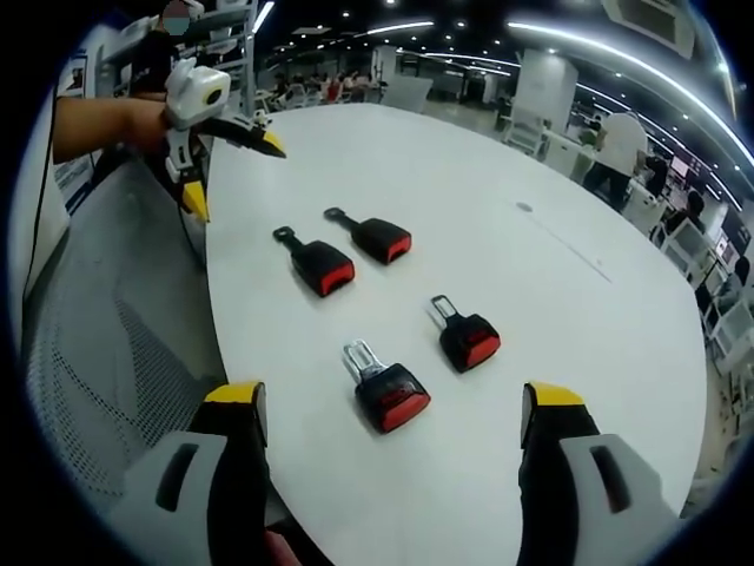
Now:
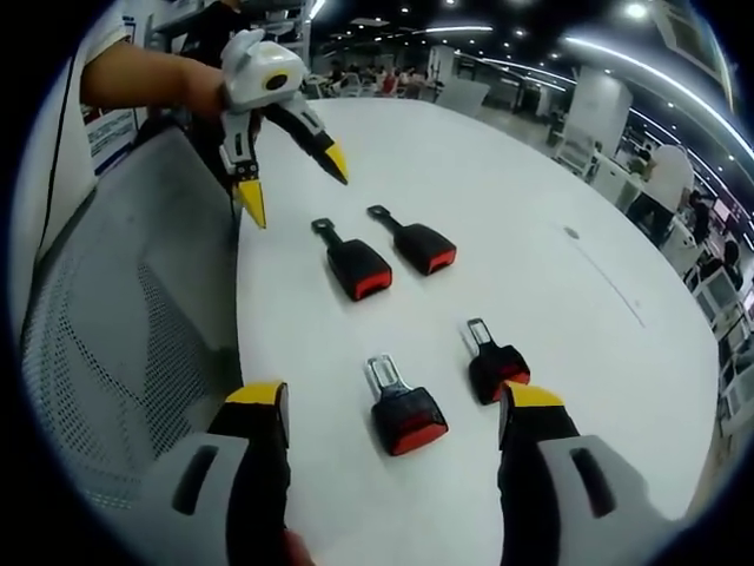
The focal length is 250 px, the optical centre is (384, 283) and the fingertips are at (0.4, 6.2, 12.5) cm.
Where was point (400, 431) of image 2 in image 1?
[385, 407]
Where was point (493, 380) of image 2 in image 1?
[463, 347]
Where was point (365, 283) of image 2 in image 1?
[330, 278]
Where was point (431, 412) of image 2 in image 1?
[411, 385]
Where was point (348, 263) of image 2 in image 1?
[311, 263]
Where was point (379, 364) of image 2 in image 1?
[355, 350]
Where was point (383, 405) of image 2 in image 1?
[364, 386]
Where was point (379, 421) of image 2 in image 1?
[364, 402]
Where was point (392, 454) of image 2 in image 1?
[383, 431]
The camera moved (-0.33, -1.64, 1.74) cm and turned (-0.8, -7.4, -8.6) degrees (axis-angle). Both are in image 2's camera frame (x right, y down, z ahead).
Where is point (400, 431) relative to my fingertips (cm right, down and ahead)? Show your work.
Same point in image 1: (385, 407)
Lens distortion: too large to triangulate
Estimated depth ≈ 16.1 cm
Right of the camera ≈ 1.2 cm
Down from the camera ≈ 11.0 cm
Offset = (right, down, depth) - fingertips = (1.2, 11.0, 16.1) - (0.4, 6.2, 12.5) = (0.8, 4.8, 3.6) cm
Would closing now pinch that exact spot? no
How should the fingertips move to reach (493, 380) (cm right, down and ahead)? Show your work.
Same point in image 1: (463, 347)
Lens distortion: too large to triangulate
Estimated depth ≈ 19.6 cm
Right of the camera ≈ 9.7 cm
Down from the camera ≈ 8.7 cm
Offset = (right, down, depth) - fingertips = (9.7, 8.7, 19.6) - (0.4, 6.2, 12.5) = (9.3, 2.5, 7.1) cm
Would closing now pinch that exact spot? no
